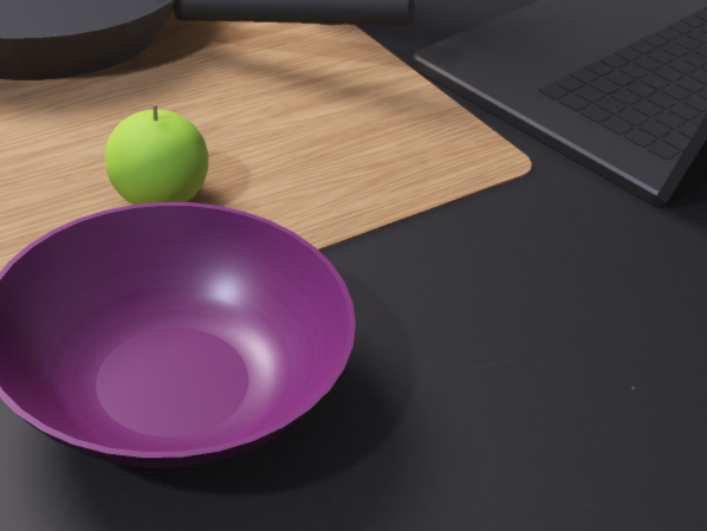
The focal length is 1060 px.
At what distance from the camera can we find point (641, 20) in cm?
86.9

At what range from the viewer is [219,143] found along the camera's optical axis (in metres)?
0.697

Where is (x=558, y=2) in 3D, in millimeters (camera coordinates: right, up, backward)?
(170, 218, -881)

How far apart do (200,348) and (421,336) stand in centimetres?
12.0

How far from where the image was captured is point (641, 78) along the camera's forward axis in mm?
794

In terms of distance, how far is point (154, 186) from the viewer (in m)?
0.604

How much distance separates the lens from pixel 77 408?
0.504 meters

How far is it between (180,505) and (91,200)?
0.234m

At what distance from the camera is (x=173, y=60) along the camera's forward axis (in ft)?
2.538

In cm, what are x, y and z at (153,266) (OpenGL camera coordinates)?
(-10.7, -0.1, -56.4)

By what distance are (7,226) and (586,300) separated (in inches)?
13.28

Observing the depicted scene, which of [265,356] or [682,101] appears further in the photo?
[682,101]

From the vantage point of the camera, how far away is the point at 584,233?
65.9 cm

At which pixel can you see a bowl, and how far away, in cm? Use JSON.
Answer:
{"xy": [164, 332], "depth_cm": 55.1}

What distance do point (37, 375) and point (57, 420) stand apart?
31mm

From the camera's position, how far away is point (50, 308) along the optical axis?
53.0cm
